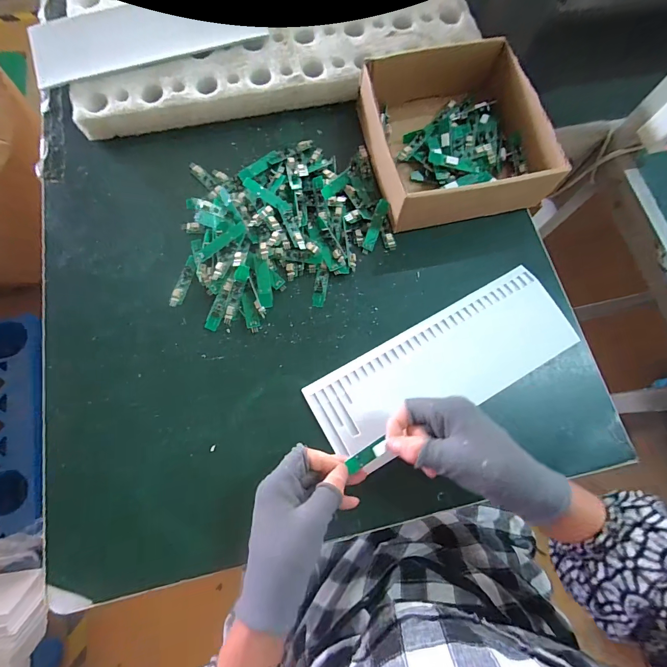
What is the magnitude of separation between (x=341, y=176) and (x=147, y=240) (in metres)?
0.25

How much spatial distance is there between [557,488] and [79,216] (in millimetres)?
583

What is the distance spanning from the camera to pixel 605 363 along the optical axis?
0.60 m

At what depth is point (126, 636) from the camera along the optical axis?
95.6 cm

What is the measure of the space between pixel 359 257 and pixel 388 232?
0.156ft

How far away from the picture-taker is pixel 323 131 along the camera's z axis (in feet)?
1.58

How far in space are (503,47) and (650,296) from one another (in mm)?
385

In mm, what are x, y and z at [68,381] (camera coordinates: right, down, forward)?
(-285, 52, 380)

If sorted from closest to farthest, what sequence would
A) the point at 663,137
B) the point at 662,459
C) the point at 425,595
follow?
the point at 425,595 → the point at 663,137 → the point at 662,459

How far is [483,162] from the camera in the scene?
0.44m

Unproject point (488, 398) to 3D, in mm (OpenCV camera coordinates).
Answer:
(167, 70, 382)

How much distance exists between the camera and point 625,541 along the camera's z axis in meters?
0.27

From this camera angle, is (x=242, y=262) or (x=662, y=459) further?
(x=662, y=459)

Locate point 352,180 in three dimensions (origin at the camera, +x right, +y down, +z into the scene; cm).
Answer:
(2.4, -19.4, 45.1)

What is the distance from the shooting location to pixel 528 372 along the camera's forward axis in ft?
1.29

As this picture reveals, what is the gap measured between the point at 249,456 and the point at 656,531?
1.126 feet

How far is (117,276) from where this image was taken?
42.0cm

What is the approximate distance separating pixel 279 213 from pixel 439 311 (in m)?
0.22

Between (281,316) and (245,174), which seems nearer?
(281,316)

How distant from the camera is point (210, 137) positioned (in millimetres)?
479

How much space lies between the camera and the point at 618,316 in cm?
54.9

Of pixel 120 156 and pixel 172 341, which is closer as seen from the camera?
pixel 172 341

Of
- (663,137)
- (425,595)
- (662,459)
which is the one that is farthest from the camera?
(662,459)
